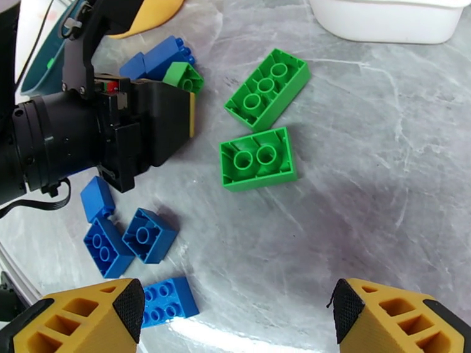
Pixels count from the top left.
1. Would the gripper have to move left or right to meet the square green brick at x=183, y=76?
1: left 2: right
1
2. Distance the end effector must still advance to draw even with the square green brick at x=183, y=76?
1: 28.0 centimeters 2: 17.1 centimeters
2
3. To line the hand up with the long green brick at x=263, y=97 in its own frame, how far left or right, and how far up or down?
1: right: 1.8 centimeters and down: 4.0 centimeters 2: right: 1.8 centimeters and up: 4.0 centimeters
2
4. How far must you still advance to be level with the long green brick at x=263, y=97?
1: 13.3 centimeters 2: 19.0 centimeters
1
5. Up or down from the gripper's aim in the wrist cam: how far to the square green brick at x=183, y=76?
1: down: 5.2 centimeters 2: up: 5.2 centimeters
2
